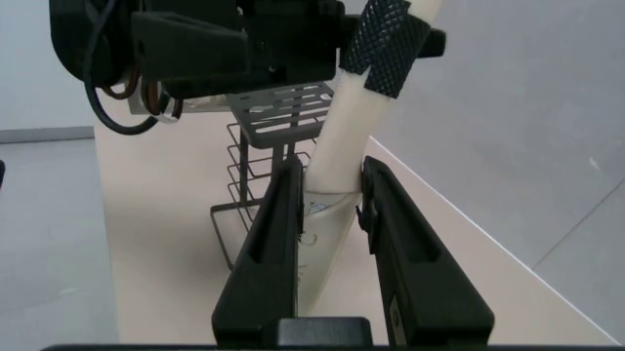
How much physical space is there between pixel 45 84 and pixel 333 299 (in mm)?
1766

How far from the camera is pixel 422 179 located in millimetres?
652

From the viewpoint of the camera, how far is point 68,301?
1081 millimetres

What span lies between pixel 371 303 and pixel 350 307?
2.9 cm

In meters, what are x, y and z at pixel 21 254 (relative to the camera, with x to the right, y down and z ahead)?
(-1.076, 0.299, 1.195)

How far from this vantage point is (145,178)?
1.619 feet

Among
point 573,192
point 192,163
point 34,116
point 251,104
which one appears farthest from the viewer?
point 34,116

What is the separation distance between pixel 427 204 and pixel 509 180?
0.447 feet

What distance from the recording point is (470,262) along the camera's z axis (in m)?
0.481

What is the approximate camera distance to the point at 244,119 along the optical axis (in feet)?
1.011

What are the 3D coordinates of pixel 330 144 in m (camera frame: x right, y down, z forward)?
(0.007, -0.011, 0.109)

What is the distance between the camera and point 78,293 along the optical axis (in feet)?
3.611

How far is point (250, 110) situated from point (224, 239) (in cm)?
19.3

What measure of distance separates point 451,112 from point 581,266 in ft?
1.012

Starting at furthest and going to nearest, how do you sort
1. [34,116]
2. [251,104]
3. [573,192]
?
[34,116] → [573,192] → [251,104]

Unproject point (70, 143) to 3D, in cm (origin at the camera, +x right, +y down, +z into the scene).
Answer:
(-128.0, -17.3, 171.0)

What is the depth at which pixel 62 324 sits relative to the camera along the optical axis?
40.00 inches

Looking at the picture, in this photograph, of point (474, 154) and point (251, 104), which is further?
point (474, 154)

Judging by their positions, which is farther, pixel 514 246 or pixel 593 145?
pixel 514 246

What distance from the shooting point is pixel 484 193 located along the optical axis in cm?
54.6

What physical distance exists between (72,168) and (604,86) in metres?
1.910

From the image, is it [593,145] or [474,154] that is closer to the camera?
[593,145]

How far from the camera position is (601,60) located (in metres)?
0.383
